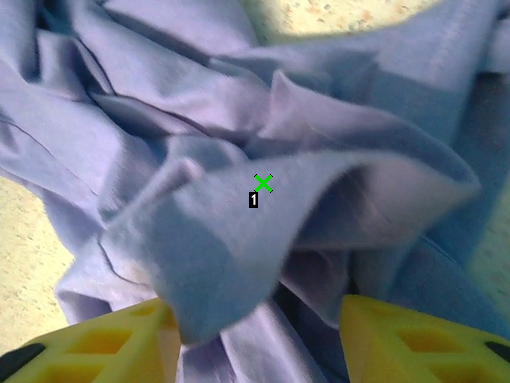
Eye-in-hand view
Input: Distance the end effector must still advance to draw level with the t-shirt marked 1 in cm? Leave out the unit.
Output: 1.1
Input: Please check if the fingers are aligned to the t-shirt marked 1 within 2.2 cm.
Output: No.
